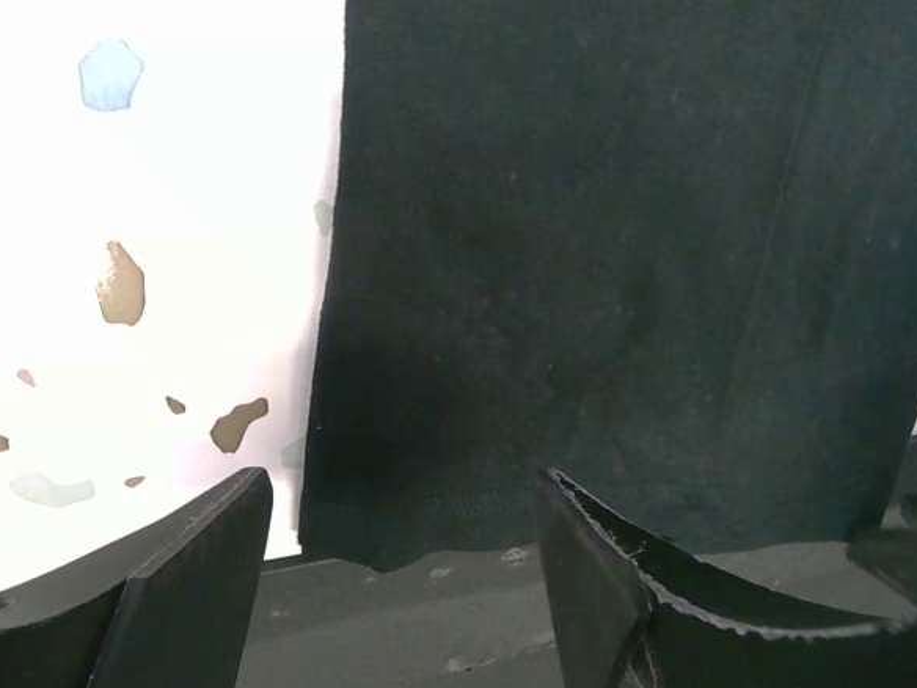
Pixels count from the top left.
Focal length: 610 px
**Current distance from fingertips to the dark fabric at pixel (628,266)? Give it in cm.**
9.6

